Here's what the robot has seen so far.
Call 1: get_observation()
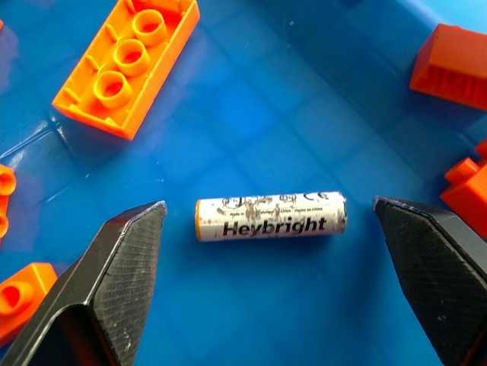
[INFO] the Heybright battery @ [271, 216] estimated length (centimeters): 4.6
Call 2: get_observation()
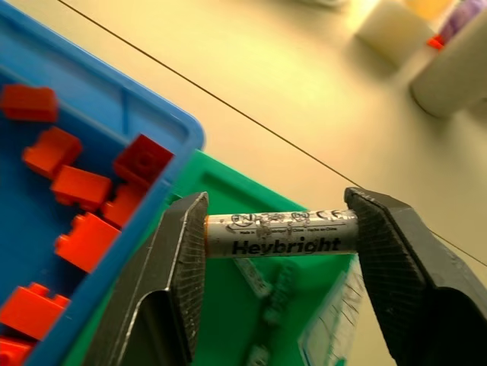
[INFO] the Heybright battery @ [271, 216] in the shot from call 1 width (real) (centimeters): 1.3
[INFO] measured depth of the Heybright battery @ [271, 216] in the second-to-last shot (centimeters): 9.0
